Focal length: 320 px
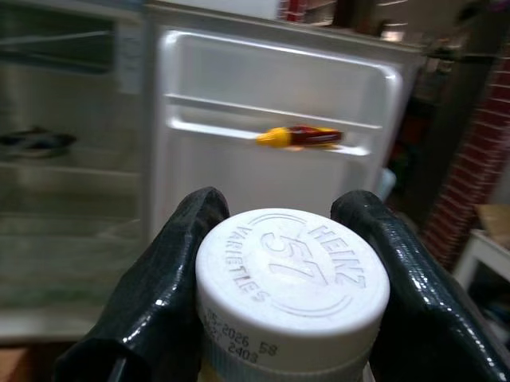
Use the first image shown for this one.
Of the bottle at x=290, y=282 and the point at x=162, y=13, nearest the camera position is the bottle at x=290, y=282.
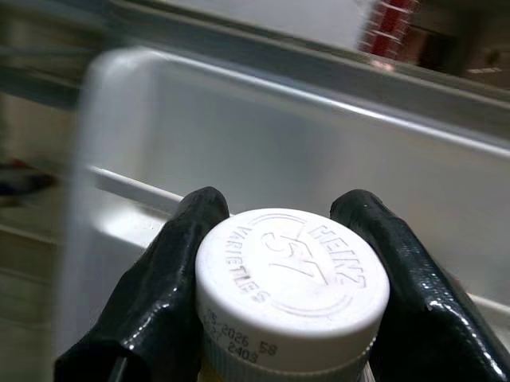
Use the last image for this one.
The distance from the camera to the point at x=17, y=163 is 76.8 cm.
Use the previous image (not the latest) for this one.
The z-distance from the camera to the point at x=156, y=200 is 58.3 cm.
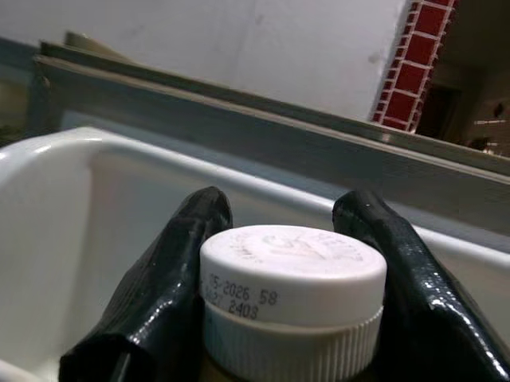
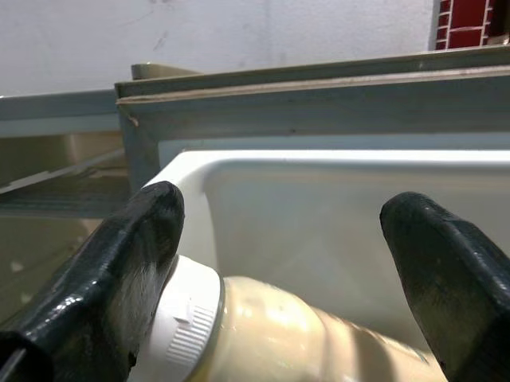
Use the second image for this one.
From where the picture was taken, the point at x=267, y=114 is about 27.0 cm away.
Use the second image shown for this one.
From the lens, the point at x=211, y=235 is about 6.8 cm away.
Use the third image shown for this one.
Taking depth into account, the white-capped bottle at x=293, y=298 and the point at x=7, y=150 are 15.8 cm apart.
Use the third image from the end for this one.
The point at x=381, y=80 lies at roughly 25.4 cm from the camera.
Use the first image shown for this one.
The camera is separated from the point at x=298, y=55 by 52.9 cm.
